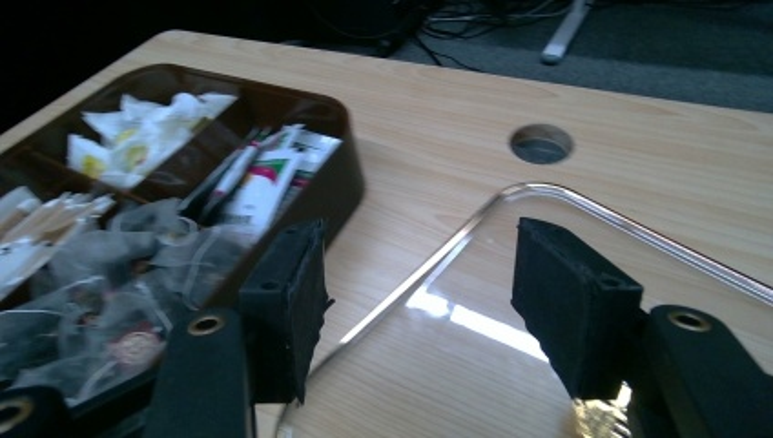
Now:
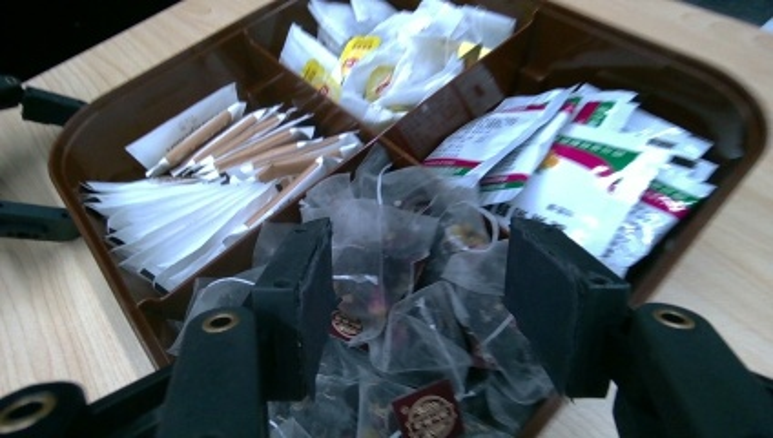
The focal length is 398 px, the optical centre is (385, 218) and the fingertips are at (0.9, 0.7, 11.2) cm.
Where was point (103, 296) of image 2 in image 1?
out of view
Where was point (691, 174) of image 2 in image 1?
[317, 160]
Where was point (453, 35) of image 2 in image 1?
[194, 115]
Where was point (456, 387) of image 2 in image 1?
[156, 324]
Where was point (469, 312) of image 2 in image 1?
[175, 281]
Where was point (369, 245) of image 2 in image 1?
[107, 261]
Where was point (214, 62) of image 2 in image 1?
[3, 175]
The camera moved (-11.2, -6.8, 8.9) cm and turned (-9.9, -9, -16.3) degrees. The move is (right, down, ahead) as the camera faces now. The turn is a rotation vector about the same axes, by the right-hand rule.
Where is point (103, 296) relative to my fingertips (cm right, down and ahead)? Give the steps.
In image 1: out of view, so can't triangulate
Depth ≈ 21.9 cm
Right of the camera ≈ -15.7 cm
Down from the camera ≈ 4.3 cm
From the fingertips = (right, down, depth) − fingertips = (-15.7, 4.3, 21.9) − (0.9, 0.7, 11.2) = (-16.6, 3.6, 10.7) cm
Between the fingers? no
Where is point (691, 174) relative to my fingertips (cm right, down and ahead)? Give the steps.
In image 1: (317, 160)
Lens distortion: small
Without the rotation = (317, 160) rotated by (9.9, 9, 16.3) degrees = (407, 80)
Shift in x = 407 − 691 = -284 px
Pixels from centre = 407 − 385 = 22 px
Depth = (focal length × move right − pixels from centre × move ahead) ÷ shift = (398 × (-11.2) − 22 × 8.9) ÷ (-284) = (-4457.6 − 195.8) ÷ (-284) = -4653.4 ÷ (-284) = 16.4 cm
Right of the camera ≈ 12.8 cm
Down from the camera ≈ -1.9 cm
From the fingertips = (right, down, depth) − fingertips = (12.8, -1.9, 16.4) − (0.9, 0.7, 11.2) = (11.9, -2.6, 5.2) cm
Between the fingers? no
